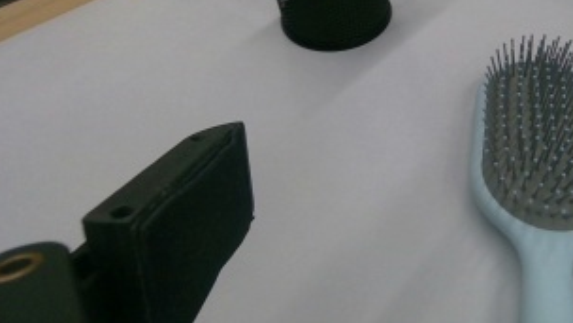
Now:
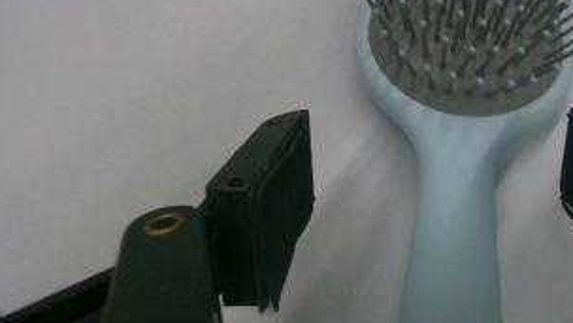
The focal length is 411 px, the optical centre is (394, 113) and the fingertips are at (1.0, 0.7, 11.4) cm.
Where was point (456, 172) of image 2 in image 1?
[548, 275]
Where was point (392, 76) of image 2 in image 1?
[501, 201]
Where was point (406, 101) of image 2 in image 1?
[510, 218]
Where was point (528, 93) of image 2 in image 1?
out of view
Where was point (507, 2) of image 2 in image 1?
out of view
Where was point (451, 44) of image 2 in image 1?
[539, 185]
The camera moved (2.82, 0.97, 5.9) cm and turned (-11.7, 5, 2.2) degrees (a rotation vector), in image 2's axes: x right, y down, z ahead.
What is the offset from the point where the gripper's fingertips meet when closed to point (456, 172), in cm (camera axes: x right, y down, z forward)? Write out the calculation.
In image 1: (548, 275)
Lens distortion: small
Corrected for the turn = (548, 275) rotated by (11.7, -5, -2.2) degrees = (505, 176)
Disparity in x = 505 - 456 = 49 px
Pixels from centre = 505 - 394 = 111 px
Depth = (focal length * move right - pixels from centre * move ahead) / disparity = (411 * 2.82 - 111 * 5.9) / 49 = (1159.02 - 654.9) / 49 = 504.12 / 49 = 10.3 cm
Right of the camera = (x - centre x) * depth / focal length = (456 - 394) * 10.3 / 411 = 1.6 cm
Down from the camera = (y - centre y) * depth / focal length = (172 - 113) * 10.3 / 411 = 1.5 cm
From the fingertips = (right, down, depth) - fingertips = (1.6, 1.5, 10.3) - (1.0, 0.7, 11.4) = (0.6, 0.8, -1.1) cm
If I closed now, would that point be between the fingertips? yes
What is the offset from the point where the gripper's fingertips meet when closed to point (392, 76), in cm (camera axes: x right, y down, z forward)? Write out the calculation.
In image 1: (501, 201)
Lens distortion: small
Corrected for the turn = (501, 201) rotated by (11.7, -5, -2.2) degrees = (463, 112)
Disparity in x = 463 - 392 = 71 px
Pixels from centre = 463 - 394 = 69 px
Depth = (focal length * move right - pixels from centre * move ahead) / disparity = (411 * 2.82 - 69 * 5.9) / 71 = (1159.02 - 407.1) / 71 = 751.92 / 71 = 10.6 cm
Right of the camera = (x - centre x) * depth / focal length = (392 - 394) * 10.6 / 411 = -0.1 cm
Down from the camera = (y - centre y) * depth / focal length = (76 - 113) * 10.6 / 411 = -1.0 cm
From the fingertips = (right, down, depth) - fingertips = (-0.1, -1.0, 10.6) - (1.0, 0.7, 11.4) = (-1.1, -1.7, -0.8) cm
If I closed now, would that point be between the fingertips? no
